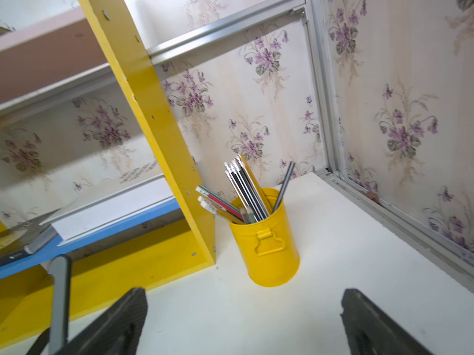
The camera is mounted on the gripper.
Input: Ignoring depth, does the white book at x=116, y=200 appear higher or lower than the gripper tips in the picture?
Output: higher
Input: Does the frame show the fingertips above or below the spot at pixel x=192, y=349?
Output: above
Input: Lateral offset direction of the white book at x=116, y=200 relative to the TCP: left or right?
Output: left
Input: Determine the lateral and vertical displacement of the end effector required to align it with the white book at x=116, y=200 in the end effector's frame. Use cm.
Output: 21.1cm left / 9.3cm down
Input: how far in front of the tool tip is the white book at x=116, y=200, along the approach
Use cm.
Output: 23.3cm
